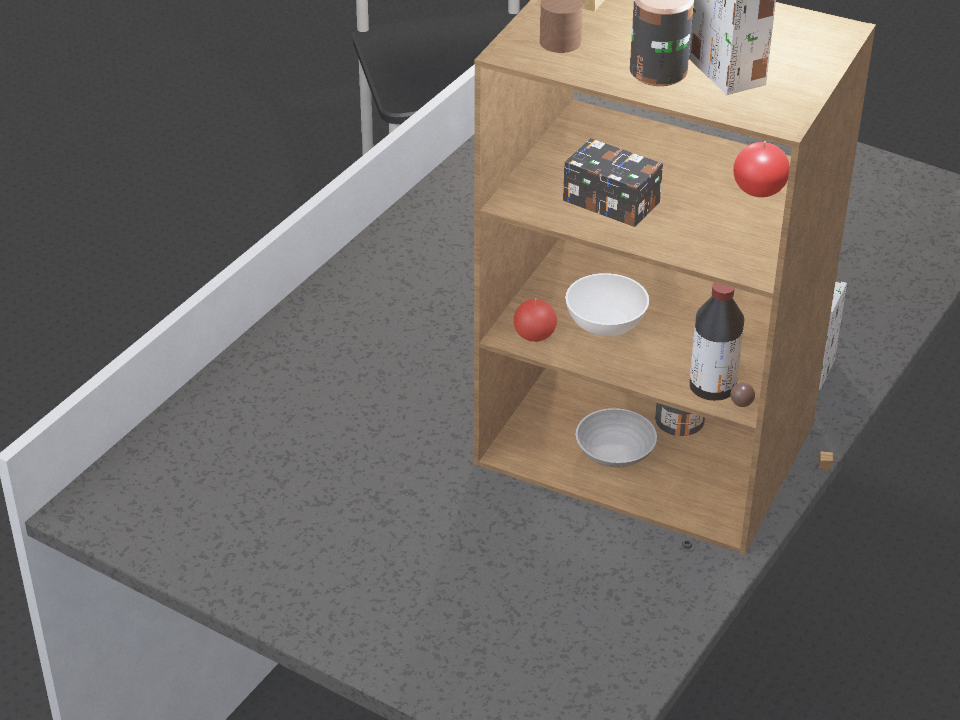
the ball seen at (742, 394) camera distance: 2.61 m.
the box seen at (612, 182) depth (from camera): 2.54 m.
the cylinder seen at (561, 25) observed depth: 2.43 m.
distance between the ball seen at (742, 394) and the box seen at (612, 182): 0.35 m.
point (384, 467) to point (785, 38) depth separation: 0.40 m.
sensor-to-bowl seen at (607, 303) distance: 2.80 m.
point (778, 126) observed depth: 2.33 m.
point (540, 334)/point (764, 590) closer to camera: Point (540, 334).
